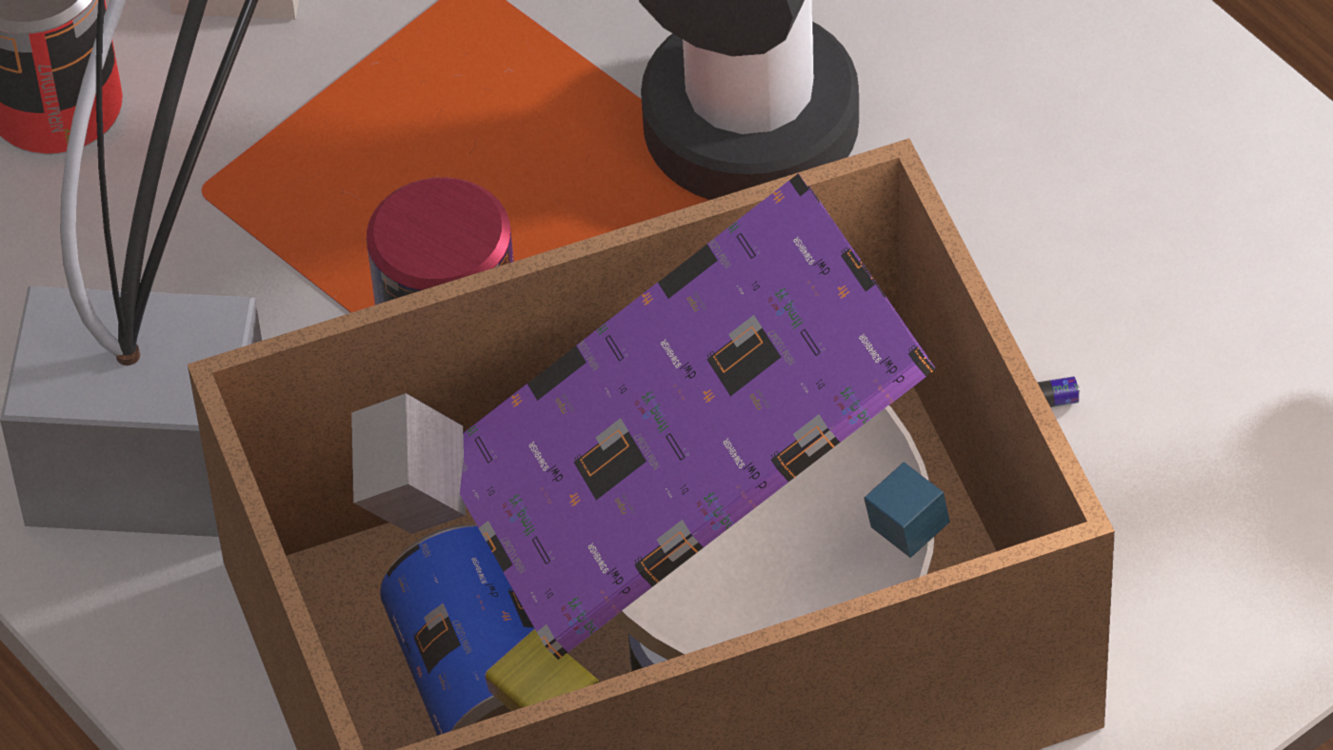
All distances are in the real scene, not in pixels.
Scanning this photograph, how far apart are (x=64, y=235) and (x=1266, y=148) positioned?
2.175 feet

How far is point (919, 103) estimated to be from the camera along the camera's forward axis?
289.3cm

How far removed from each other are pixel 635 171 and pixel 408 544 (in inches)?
10.70

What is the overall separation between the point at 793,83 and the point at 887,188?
17.0 cm

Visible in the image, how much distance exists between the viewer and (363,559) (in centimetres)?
271.9

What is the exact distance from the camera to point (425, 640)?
261.4 cm

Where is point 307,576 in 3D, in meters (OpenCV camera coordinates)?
(-0.184, 0.103, 2.714)

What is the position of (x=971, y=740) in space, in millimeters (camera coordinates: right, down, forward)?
(150, 180, 2608)

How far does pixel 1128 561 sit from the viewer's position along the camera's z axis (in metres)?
2.706

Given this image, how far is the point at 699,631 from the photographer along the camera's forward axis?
2.625 m

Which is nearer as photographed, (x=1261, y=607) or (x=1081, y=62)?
(x=1261, y=607)

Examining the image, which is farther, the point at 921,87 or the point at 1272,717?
the point at 921,87

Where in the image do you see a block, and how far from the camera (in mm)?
(407, 463), 2547 mm

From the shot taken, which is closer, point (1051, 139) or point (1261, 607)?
point (1261, 607)

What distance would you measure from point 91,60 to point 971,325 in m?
0.459

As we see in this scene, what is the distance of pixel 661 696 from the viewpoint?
2.477m

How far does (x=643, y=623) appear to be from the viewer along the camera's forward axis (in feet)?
8.337

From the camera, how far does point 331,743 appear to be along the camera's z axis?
8.143 feet
